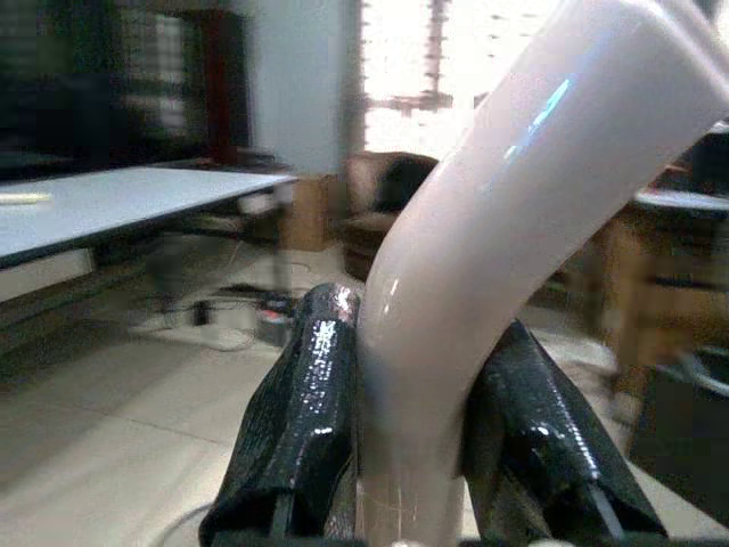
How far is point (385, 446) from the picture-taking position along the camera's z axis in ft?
0.246

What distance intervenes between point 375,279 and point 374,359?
1.3 cm

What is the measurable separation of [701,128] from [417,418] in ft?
0.236

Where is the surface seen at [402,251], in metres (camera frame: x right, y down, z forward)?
(0.006, -0.002, 0.068)

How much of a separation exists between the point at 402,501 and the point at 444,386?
26 mm

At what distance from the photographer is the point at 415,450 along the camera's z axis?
0.074 m

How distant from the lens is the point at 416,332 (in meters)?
0.066

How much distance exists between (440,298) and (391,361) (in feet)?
0.043

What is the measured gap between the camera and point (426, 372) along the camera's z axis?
0.222 ft

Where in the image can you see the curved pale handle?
(535, 171)

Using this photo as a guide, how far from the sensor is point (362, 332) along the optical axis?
2.91 inches

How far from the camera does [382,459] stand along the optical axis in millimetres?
76

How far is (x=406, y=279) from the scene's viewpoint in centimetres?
6.6

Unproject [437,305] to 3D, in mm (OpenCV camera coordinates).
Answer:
(10, 5, 64)

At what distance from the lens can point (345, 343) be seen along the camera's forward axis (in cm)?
7.4
